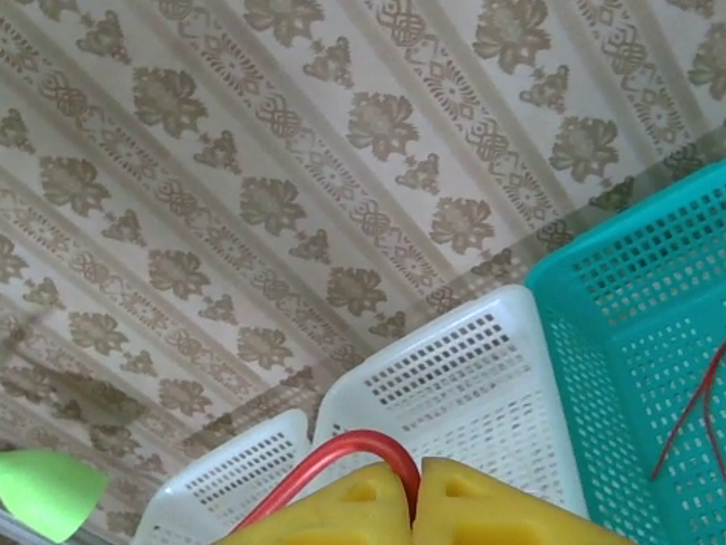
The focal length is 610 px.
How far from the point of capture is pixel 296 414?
68.2 cm

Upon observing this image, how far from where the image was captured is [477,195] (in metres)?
0.597

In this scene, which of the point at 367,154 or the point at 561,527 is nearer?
the point at 561,527

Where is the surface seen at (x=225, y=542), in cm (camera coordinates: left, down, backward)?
(1.6, 3.1, -7.0)

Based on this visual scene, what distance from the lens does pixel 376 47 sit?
518 mm

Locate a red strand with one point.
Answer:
[709,409]

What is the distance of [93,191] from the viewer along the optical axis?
24.28 inches

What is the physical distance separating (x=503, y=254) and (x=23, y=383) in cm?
61.3

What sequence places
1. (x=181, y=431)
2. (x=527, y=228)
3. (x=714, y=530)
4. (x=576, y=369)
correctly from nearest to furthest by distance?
(x=714, y=530) → (x=576, y=369) → (x=527, y=228) → (x=181, y=431)

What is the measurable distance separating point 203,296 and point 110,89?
0.784 ft

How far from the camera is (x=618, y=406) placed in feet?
1.683

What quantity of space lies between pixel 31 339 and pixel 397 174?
0.484 meters

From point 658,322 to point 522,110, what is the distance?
0.784ft

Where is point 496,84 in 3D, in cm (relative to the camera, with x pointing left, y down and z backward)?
(-11.9, -16.8, -53.1)

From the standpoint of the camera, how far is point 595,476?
408 mm

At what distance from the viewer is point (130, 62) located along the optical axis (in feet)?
1.767

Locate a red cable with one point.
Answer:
(347, 443)

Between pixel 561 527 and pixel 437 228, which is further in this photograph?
pixel 437 228

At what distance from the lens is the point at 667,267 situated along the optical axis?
1.795ft
